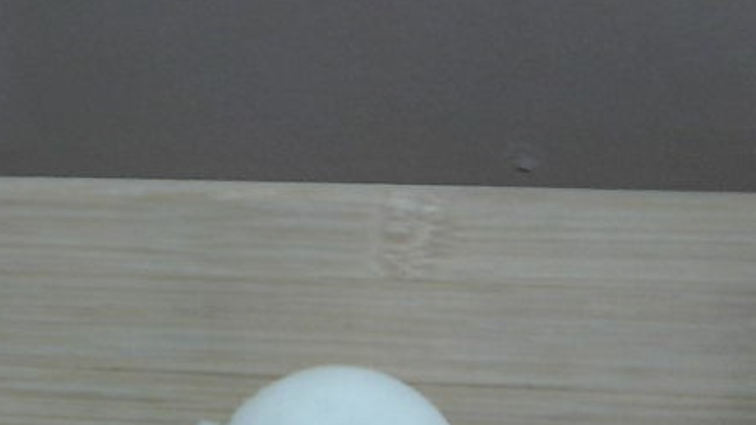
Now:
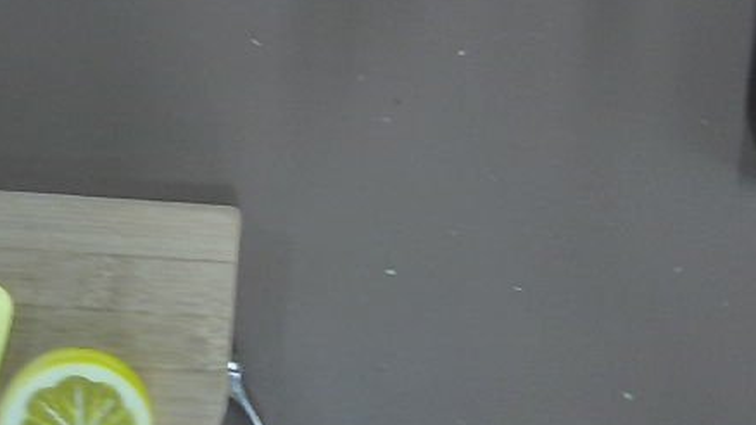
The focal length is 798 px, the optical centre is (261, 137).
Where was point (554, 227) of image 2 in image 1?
out of view
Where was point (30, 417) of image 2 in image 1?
out of view
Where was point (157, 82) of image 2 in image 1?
out of view
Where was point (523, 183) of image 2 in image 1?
out of view
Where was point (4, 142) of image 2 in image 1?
out of view
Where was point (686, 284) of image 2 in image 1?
out of view
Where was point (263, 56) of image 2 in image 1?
out of view
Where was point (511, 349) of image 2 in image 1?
out of view
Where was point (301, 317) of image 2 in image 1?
out of view
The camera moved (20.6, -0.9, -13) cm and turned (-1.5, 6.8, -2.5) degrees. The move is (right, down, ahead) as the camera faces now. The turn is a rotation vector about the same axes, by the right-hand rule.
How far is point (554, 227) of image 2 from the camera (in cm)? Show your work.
In image 1: out of view, so can't triangulate
Estimated depth: about 34.2 cm
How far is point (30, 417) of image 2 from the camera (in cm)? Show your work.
In image 1: out of view, so can't triangulate
Estimated depth: about 30.2 cm
